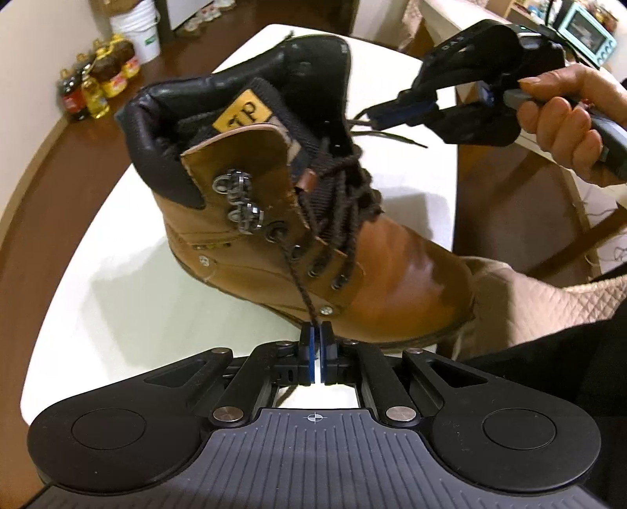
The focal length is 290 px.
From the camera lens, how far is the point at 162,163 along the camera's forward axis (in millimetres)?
133

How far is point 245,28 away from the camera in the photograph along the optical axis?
1617 millimetres

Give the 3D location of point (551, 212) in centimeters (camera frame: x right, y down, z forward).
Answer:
(136.8, -26.4, 125.1)

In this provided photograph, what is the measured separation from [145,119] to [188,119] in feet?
0.087

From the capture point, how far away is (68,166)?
1038mm

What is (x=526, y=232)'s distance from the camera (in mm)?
1173

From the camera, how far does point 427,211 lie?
0.306 meters

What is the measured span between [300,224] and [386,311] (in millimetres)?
99

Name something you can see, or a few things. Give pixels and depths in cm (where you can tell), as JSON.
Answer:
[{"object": "boot", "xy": [297, 219]}, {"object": "white table", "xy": [117, 305], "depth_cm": 23.5}, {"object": "white bucket", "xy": [137, 23]}, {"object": "small teal oven", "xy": [588, 29]}]

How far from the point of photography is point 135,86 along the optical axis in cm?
128.2

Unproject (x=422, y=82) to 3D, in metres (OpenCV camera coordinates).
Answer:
(0.086, -0.137, 0.186)

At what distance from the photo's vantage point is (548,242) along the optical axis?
3.829 ft

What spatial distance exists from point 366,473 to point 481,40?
0.258 metres

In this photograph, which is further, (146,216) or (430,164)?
(430,164)

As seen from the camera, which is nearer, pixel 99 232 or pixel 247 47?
pixel 99 232

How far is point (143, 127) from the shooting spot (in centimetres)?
13.1

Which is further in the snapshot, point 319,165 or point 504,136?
point 504,136

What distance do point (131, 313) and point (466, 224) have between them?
1.240 meters
